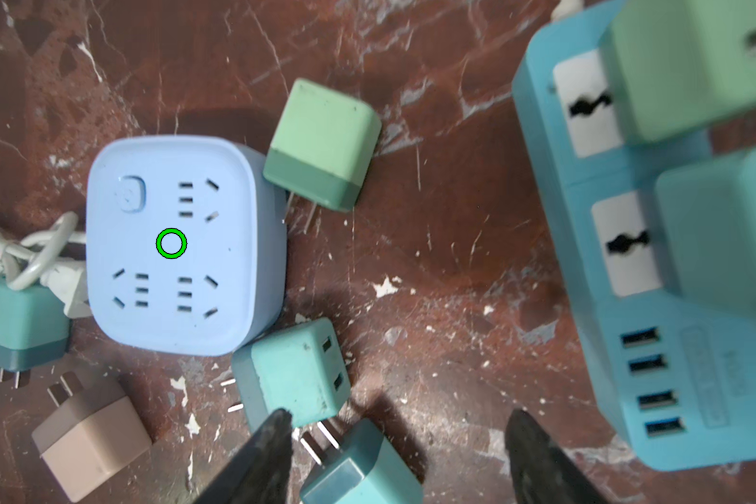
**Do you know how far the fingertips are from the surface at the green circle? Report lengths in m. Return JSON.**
{"result_m": 0.131}

